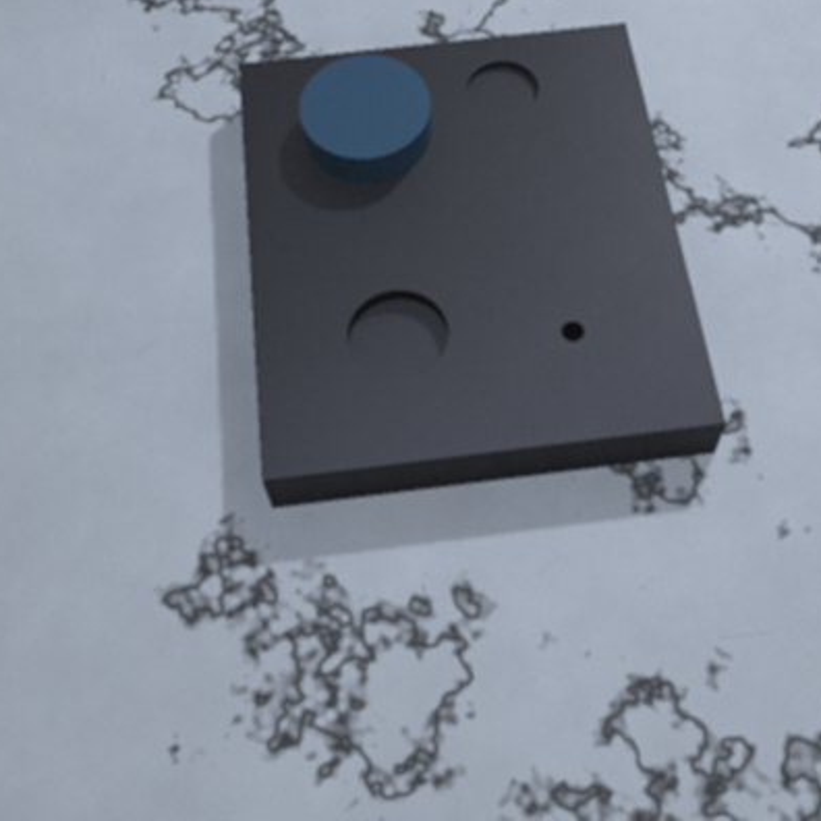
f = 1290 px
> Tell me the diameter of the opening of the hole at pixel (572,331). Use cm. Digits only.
0.9
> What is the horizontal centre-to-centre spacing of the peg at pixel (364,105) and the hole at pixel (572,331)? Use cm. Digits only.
12.2
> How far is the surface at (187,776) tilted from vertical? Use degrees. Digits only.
90
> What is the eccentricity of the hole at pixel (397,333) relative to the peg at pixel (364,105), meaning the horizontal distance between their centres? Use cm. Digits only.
9.5
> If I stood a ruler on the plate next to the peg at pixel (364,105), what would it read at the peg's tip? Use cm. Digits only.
1.6
